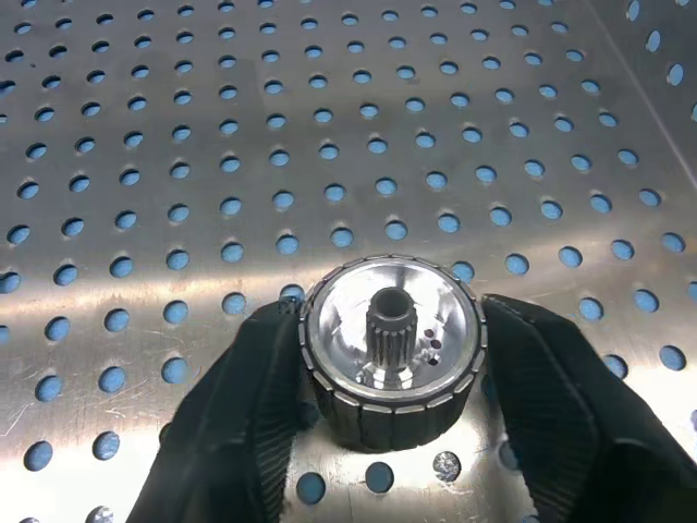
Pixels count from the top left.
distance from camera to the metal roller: 84 millimeters
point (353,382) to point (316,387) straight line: 10 millimeters
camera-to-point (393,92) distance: 149 millimeters
